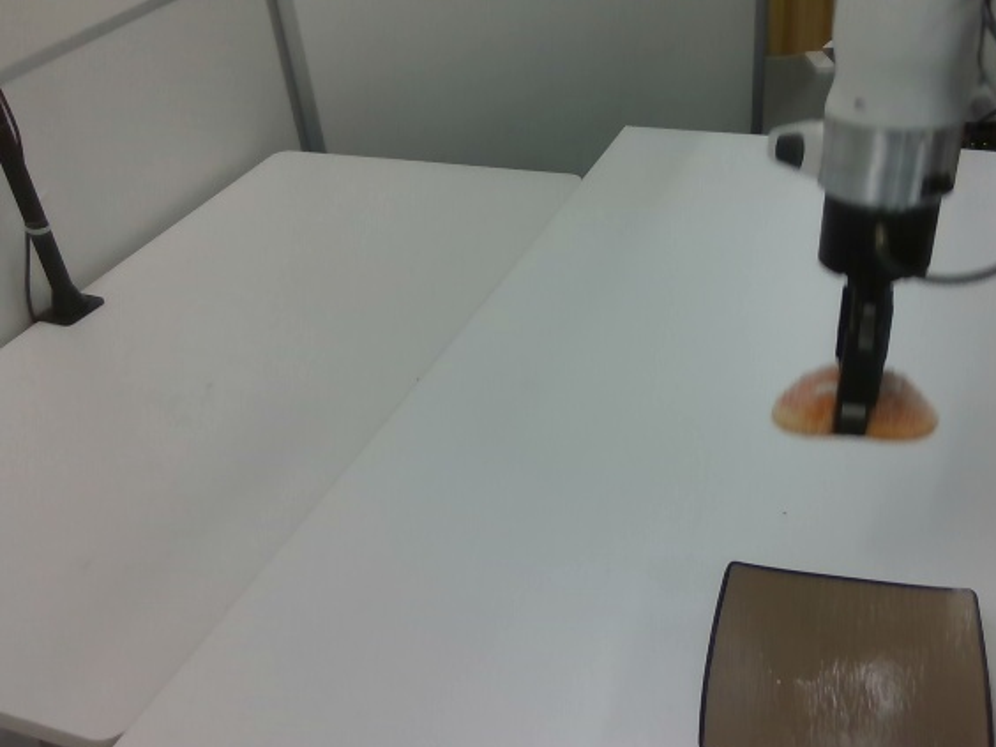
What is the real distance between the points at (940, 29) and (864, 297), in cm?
17.5
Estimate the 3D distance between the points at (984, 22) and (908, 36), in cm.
6.2
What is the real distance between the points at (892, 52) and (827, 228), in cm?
12.7
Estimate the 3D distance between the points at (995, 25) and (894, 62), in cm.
6.5
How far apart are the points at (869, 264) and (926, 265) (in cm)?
4.4
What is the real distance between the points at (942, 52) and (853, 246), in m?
0.13
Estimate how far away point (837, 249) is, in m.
0.72
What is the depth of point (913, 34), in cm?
62.6
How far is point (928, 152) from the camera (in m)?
0.66
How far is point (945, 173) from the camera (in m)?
0.68
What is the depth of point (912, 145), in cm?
66.0
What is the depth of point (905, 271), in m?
0.71
